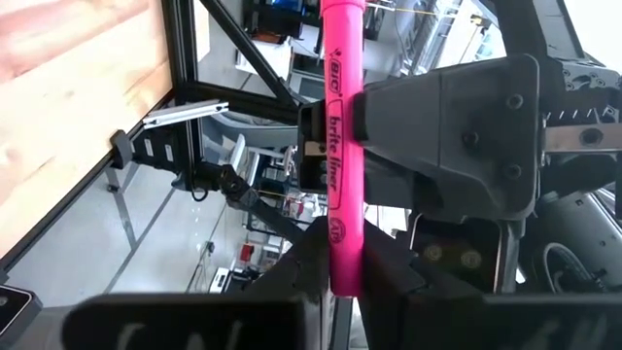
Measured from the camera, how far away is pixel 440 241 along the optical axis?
0.14m

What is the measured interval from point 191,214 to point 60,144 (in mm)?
3224

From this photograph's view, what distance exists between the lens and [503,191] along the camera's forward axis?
0.11 m

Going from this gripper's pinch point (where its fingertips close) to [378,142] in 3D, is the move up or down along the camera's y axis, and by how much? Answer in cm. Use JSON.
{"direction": "up", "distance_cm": 2.9}

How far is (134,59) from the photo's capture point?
45.5 cm

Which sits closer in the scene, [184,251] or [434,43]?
[184,251]

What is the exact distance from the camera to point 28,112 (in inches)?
12.11

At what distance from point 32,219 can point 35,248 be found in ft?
0.12

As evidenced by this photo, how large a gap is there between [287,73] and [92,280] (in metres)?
2.62

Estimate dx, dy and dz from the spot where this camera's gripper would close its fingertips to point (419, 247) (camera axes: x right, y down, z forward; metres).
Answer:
(0.040, 0.013, 0.038)

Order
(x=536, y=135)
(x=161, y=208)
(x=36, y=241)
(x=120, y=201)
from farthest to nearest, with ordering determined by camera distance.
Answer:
(x=161, y=208) → (x=120, y=201) → (x=36, y=241) → (x=536, y=135)

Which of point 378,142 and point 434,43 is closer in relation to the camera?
point 378,142

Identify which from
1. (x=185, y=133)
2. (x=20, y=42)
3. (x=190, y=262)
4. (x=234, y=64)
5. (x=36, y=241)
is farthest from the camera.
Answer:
(x=190, y=262)

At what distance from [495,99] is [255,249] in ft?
20.14

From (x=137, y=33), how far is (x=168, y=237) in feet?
9.17

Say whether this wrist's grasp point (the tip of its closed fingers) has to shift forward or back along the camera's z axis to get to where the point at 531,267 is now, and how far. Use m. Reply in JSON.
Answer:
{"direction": "forward", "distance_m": 0.084}

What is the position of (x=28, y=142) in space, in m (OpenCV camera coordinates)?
(-0.288, -0.036, 0.315)

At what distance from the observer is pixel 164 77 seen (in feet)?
1.80

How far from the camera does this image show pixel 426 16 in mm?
4227

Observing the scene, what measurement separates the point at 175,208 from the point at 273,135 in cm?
158.9

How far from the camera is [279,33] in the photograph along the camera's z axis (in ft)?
11.31

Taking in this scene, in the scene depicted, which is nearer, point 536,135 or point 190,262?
point 536,135

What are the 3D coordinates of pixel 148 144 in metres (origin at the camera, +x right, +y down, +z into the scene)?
(-0.354, -0.072, 0.671)

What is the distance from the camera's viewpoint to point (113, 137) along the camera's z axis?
1.455 feet

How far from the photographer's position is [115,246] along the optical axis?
206.7 centimetres

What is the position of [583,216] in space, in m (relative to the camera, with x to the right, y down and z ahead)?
(0.163, 0.023, 0.188)

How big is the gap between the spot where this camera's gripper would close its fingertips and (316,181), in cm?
10.0
